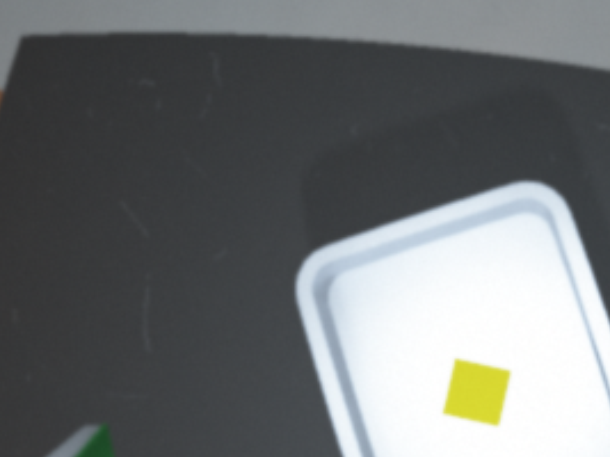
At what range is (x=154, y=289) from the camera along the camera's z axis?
427mm

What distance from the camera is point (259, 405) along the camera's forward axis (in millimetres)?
393

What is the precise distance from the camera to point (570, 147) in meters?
0.374

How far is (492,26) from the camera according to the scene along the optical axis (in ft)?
3.488

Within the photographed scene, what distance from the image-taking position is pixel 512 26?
3.457ft

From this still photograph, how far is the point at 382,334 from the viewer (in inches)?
14.89

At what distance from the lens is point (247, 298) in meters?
0.408

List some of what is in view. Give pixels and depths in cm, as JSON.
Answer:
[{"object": "tray", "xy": [487, 311], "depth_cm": 36.5}, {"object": "cube", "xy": [476, 391], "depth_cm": 32.9}]
